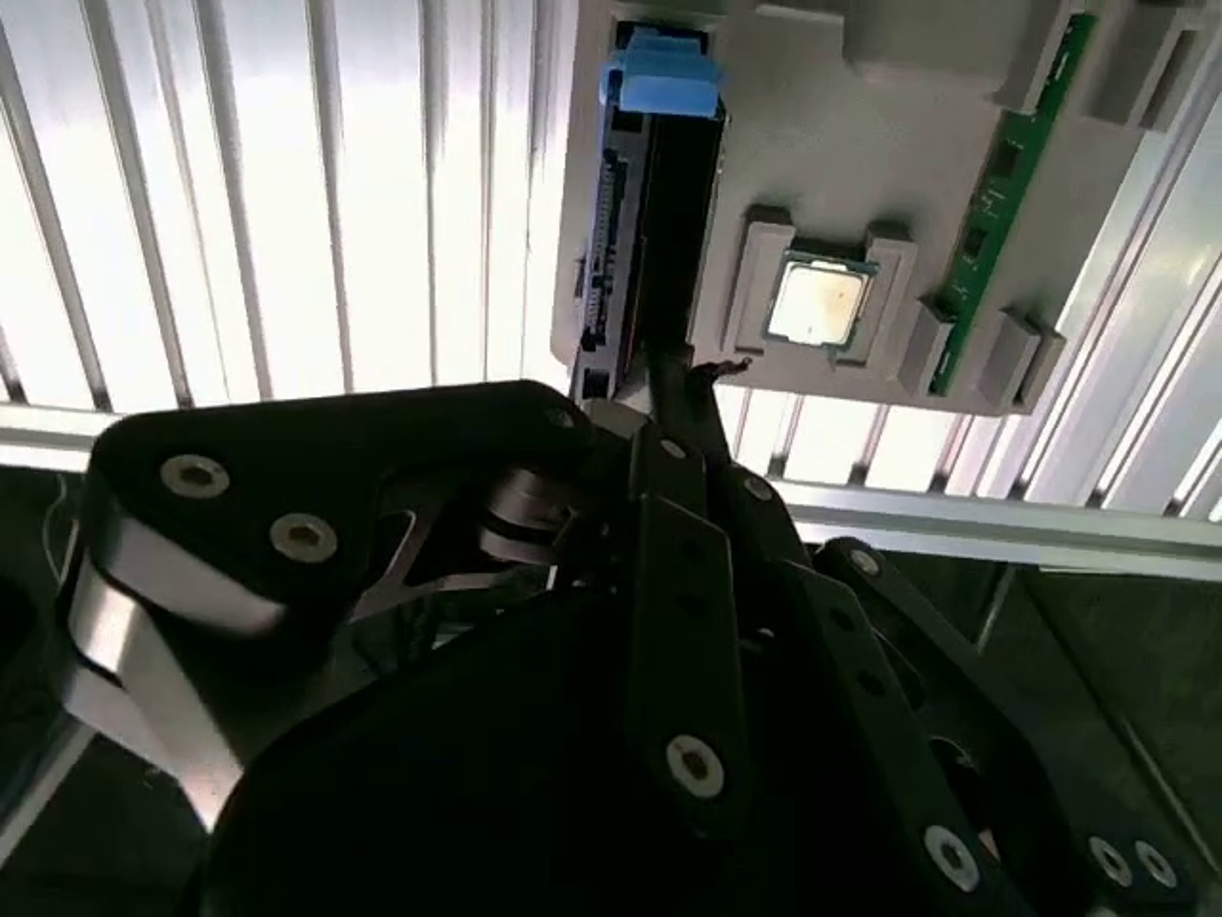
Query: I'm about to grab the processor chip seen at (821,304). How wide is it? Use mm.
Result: 34 mm.
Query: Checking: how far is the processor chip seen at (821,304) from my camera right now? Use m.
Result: 0.294 m.
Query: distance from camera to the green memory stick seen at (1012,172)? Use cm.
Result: 25.9 cm.
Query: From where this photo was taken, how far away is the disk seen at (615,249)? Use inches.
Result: 5.9 in.
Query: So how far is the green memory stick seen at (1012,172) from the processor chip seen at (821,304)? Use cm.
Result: 7.7 cm.
